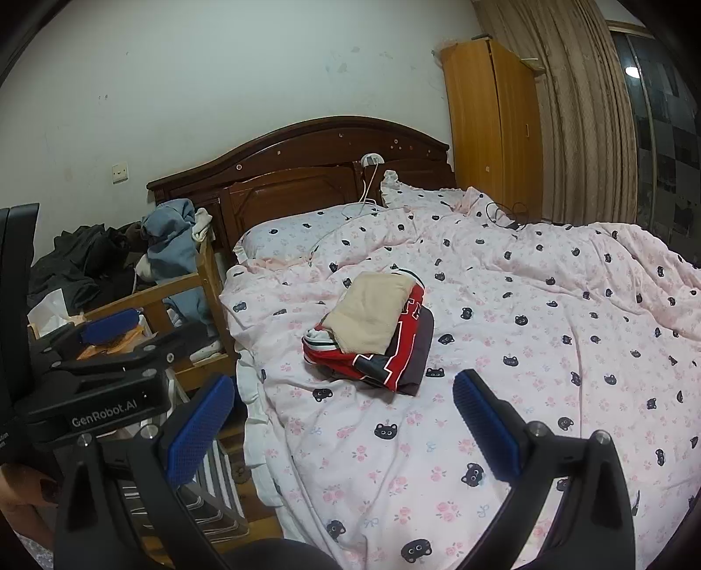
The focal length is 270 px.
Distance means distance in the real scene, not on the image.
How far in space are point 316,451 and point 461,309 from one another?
0.442 meters

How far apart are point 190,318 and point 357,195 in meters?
1.014

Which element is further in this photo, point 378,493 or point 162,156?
point 162,156

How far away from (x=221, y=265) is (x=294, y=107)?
0.882 meters

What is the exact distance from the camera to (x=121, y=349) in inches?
14.30

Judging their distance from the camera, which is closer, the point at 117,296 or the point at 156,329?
the point at 156,329

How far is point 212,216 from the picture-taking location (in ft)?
3.598

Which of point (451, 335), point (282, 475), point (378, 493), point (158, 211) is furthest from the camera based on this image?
point (158, 211)

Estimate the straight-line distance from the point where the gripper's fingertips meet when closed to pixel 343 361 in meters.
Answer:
0.270

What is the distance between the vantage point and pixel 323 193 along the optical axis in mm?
1254

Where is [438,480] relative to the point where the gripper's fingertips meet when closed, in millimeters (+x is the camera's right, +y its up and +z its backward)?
(113, -184, -123)

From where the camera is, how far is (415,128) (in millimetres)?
1432

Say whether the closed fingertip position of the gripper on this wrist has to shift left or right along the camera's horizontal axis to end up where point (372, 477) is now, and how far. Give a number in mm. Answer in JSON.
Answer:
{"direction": "right", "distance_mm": 35}

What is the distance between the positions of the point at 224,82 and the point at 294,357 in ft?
4.324

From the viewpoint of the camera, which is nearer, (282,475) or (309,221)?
(282,475)

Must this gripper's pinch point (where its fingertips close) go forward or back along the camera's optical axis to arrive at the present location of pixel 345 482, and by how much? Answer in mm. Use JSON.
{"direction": "forward", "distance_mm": 149}

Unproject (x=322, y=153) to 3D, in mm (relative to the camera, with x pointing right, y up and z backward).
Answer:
(-105, 721, -1233)

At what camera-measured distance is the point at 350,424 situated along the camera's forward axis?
35.3 cm

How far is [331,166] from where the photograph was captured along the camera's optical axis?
1.272 meters

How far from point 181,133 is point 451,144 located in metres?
1.686

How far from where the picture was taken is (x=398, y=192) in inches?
52.61

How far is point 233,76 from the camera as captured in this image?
91.2 centimetres

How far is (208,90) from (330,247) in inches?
40.49

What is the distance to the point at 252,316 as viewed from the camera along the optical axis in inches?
22.74

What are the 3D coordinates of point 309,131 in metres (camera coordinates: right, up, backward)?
(-0.170, 0.822, -1.171)

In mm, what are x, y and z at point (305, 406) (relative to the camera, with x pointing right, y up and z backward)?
(-60, -175, -400)

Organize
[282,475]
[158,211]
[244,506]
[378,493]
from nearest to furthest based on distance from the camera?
1. [378,493]
2. [282,475]
3. [244,506]
4. [158,211]
